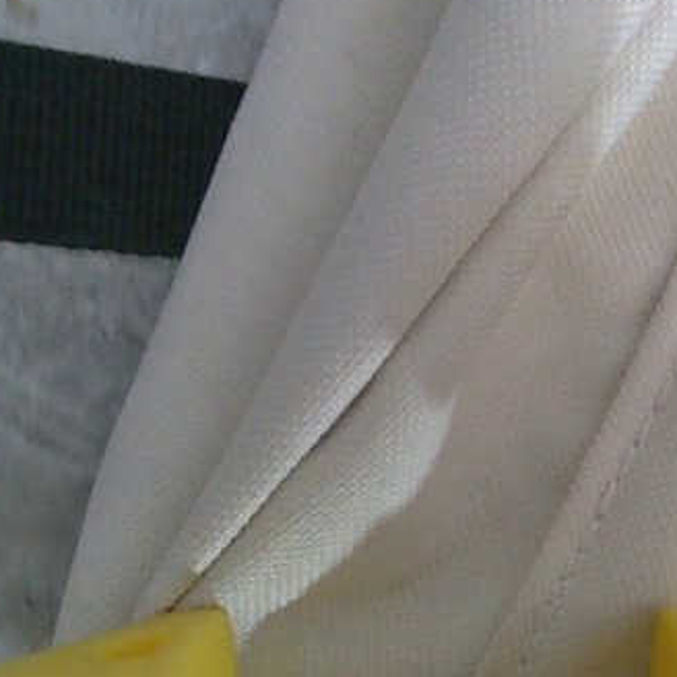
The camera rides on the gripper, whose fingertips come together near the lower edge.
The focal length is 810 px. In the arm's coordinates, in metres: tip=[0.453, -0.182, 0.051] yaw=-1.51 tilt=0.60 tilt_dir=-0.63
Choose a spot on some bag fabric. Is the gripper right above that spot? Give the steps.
Bag fabric: at (626, 267)
Spot straight below the gripper: (431, 646)
Error right in the picture ~ 0.020 m
Error up in the picture ~ 0.045 m
Picture right, in the arm's axes = (cos(yaw), sin(yaw)) = (cos(-1.51), sin(-1.51)) = (0.061, -0.998)
Picture up, in the arm's axes = (-sin(yaw), cos(yaw)) = (0.998, 0.061)
Move = error right * picture right + error up * picture up = 0.020 * (0.061, -0.998) + 0.045 * (0.998, 0.061) = (0.046, -0.017) m
Goal = tip + move = (0.453, -0.182) + (0.046, -0.017) = (0.499, -0.199) m
Distance to move = sqrt(0.046**2 + (-0.017)**2) = 0.049 m
Lined up (within 0.02 m)? 0.049 >= 0.02, so no
